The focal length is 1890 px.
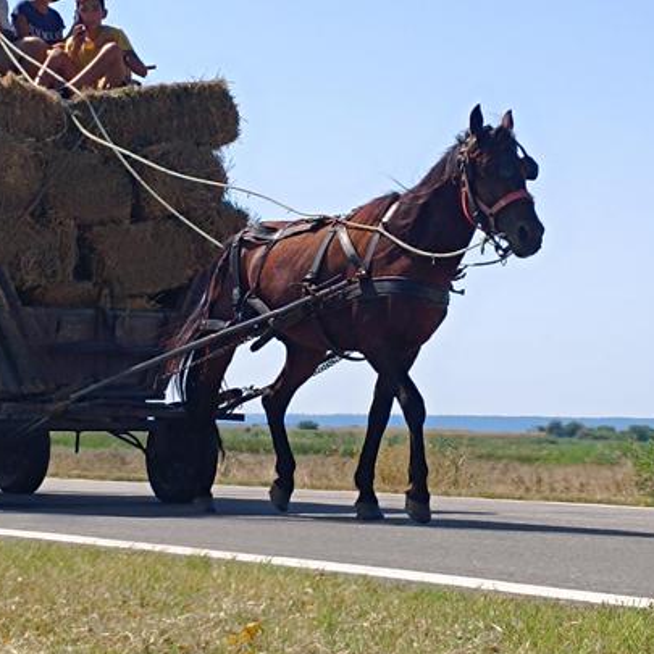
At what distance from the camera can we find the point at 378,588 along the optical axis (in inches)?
325

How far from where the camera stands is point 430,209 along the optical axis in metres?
13.0

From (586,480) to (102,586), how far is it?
16083 millimetres

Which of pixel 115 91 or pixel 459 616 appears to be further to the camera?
pixel 115 91

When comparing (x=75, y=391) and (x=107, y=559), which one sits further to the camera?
(x=75, y=391)

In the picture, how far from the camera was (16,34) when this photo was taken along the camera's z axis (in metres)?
15.7

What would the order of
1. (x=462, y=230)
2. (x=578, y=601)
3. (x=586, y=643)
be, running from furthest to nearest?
(x=462, y=230)
(x=578, y=601)
(x=586, y=643)

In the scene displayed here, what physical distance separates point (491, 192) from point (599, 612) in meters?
5.48

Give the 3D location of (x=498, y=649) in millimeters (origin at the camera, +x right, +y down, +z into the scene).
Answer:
(579, 1094, 6491)

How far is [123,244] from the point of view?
14.6 meters

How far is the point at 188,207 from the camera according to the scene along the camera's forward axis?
14837 mm

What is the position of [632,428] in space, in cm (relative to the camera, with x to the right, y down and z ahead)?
(1013, 337, 6351)

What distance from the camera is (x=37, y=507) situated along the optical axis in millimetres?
14940

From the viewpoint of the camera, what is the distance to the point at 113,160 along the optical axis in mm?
14328

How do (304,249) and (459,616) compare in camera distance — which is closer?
(459,616)

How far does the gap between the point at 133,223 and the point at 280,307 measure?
156 cm

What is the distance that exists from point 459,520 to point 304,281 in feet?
6.75

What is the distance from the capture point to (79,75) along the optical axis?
48.8ft

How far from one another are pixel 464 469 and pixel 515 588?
1448 cm

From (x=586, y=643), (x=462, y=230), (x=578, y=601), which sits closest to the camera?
(x=586, y=643)

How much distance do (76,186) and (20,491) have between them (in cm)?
422

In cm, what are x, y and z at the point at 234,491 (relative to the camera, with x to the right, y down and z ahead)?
(-96, 172, 1973)

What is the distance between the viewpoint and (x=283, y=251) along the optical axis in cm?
1413
